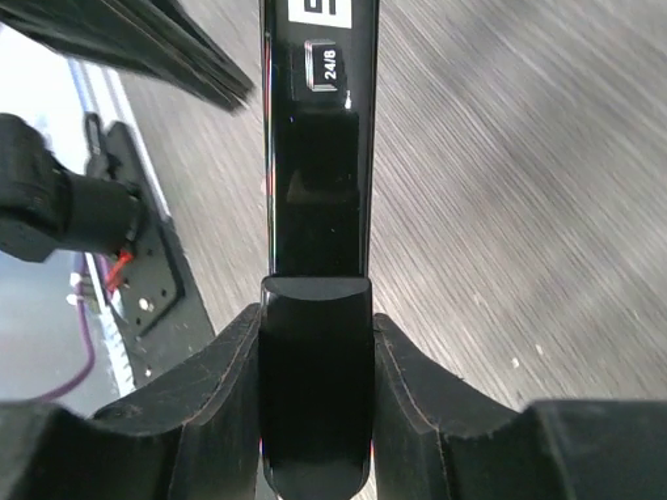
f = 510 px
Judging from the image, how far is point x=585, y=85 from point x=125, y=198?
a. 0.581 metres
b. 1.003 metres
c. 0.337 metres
c
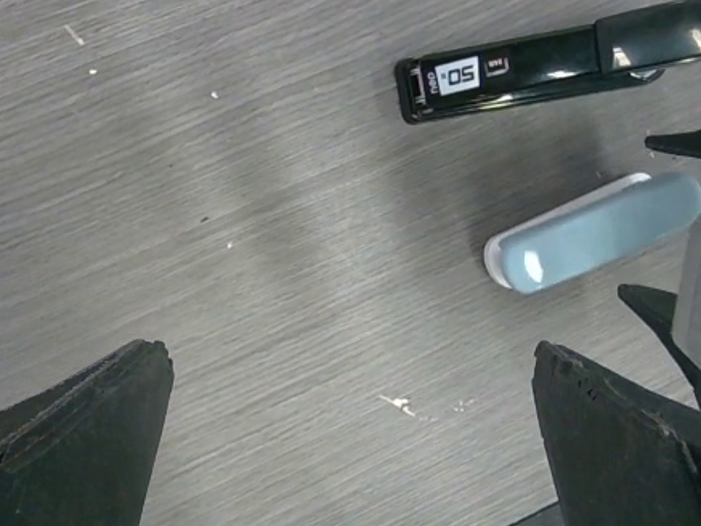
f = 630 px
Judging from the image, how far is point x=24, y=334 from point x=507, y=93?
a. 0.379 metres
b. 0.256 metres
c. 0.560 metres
b
